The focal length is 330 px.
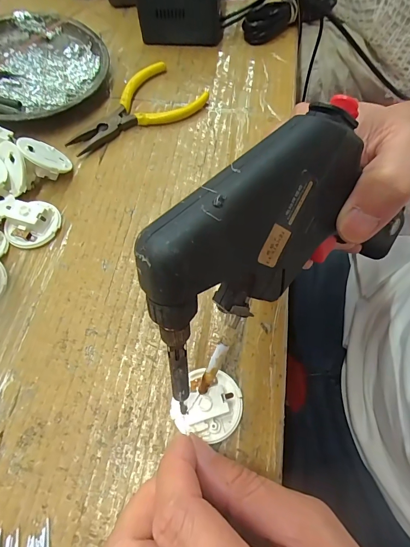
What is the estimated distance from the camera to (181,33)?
319mm

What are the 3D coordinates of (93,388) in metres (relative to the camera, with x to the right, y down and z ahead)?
(-0.065, 0.067, 0.194)

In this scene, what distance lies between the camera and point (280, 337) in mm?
207

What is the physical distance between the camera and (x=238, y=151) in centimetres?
27.5

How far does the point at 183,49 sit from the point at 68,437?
347 mm

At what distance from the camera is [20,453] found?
0.178 m

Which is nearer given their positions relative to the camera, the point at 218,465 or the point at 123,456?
the point at 218,465

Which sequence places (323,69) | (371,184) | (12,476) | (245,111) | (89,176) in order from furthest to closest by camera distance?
1. (323,69)
2. (245,111)
3. (89,176)
4. (12,476)
5. (371,184)

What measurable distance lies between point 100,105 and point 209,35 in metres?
0.131

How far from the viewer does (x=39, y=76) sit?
0.306m

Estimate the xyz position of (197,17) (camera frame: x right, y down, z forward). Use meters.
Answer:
(-0.007, -0.238, 0.309)

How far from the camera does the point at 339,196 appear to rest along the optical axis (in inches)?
6.16

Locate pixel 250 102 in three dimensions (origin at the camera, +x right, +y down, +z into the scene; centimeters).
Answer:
(4.1, -15.4, 29.9)

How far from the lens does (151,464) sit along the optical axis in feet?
0.581

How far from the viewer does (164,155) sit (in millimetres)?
273

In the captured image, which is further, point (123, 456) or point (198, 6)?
point (198, 6)

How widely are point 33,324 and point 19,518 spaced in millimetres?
101

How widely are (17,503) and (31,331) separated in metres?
0.091

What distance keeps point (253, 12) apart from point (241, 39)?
0.023 metres

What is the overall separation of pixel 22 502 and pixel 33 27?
1.284 feet

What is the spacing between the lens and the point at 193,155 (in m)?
0.271

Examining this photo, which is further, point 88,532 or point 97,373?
point 97,373

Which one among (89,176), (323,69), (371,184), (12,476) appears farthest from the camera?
(323,69)
